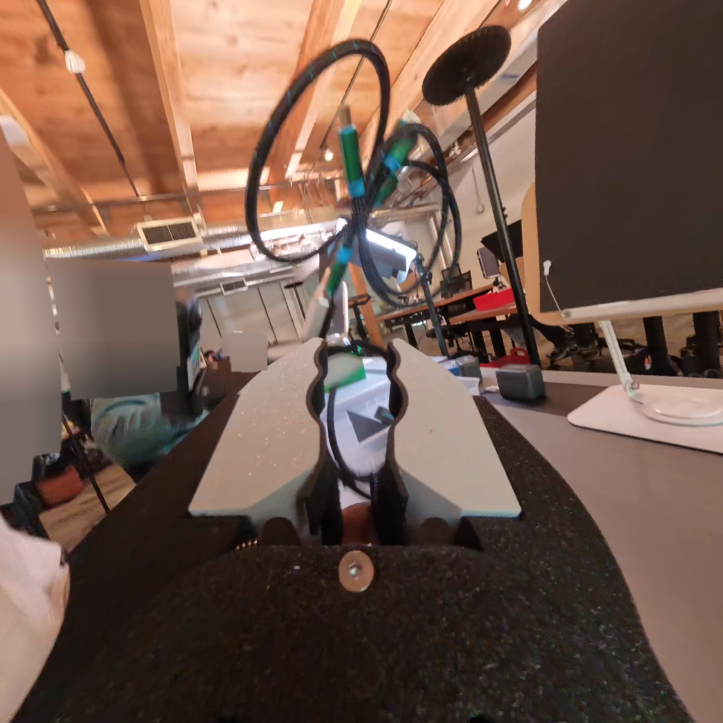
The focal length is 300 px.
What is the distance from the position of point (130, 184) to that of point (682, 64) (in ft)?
17.479

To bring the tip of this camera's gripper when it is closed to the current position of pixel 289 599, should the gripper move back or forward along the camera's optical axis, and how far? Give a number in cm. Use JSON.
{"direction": "back", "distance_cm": 9.8}

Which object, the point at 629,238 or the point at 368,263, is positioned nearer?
the point at 368,263

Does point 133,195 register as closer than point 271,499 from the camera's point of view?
No

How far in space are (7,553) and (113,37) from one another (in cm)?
370.8

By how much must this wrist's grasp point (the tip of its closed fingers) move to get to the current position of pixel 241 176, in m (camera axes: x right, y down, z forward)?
(-1.796, -2.781, 4.417)

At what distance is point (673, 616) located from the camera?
0.660 feet

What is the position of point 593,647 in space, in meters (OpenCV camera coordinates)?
(0.032, 0.040, 0.043)

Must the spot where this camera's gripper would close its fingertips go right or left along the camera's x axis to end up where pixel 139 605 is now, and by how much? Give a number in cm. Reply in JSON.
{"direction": "left", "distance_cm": 3.4}

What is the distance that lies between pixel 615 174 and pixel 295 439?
52.7 centimetres

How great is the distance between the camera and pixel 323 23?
7.992 feet

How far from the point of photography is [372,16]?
273.2cm

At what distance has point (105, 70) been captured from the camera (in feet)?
8.171

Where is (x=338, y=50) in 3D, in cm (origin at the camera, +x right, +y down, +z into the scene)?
(-1.2, -16.5, 16.1)

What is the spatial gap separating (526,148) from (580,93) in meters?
5.186

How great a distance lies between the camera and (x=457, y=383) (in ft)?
0.330

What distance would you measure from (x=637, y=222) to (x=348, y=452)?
20.06 inches

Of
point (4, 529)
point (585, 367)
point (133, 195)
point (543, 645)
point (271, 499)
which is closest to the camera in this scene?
point (543, 645)

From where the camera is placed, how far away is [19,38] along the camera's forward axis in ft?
6.897

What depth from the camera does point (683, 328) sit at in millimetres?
2675

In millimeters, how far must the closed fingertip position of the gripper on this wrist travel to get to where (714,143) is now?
453

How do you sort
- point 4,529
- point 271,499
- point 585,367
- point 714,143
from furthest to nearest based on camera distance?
point 585,367
point 714,143
point 4,529
point 271,499

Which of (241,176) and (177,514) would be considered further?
(241,176)

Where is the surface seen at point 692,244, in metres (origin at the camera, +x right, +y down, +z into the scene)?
(0.357, -0.126, 0.328)

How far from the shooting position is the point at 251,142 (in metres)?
3.902

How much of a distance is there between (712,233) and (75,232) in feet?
18.973

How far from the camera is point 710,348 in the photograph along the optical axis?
4.809ft
